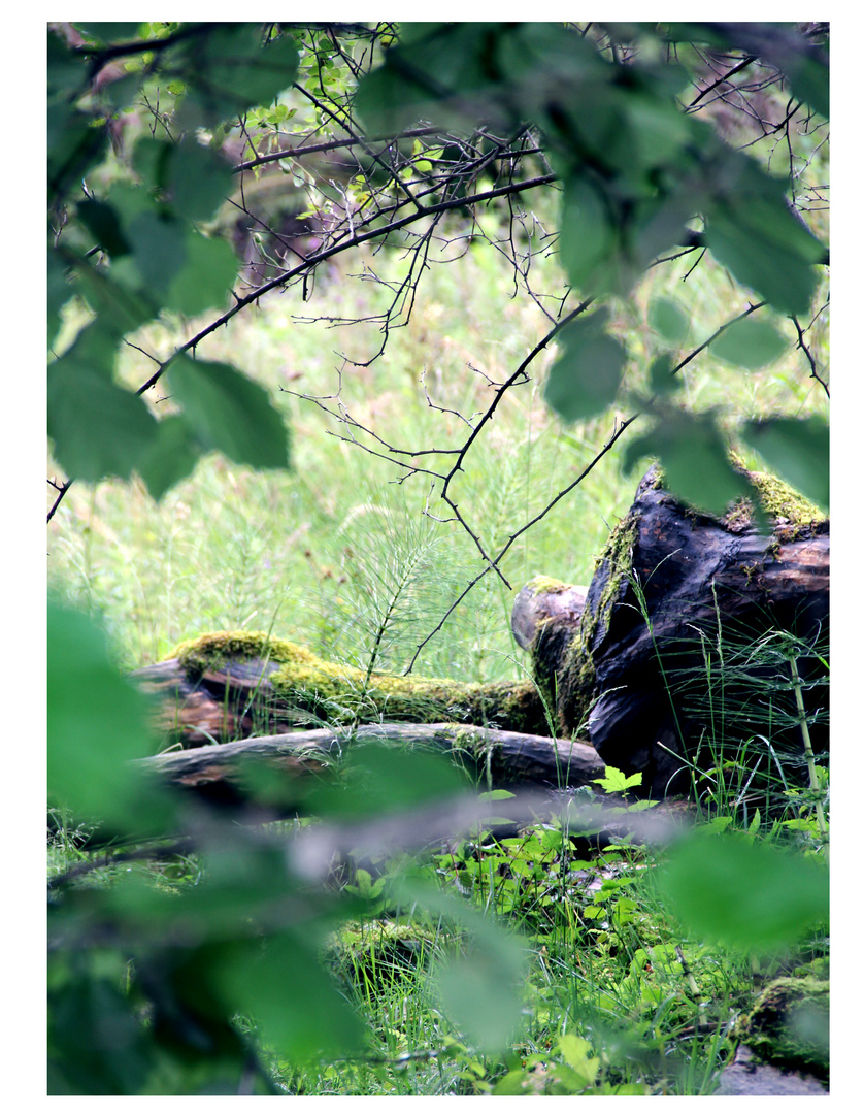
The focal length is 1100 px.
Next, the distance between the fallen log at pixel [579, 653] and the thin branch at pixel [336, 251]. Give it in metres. 1.23 metres
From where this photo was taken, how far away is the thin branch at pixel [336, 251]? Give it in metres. 1.59 metres
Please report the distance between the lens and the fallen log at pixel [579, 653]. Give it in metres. 2.52 metres
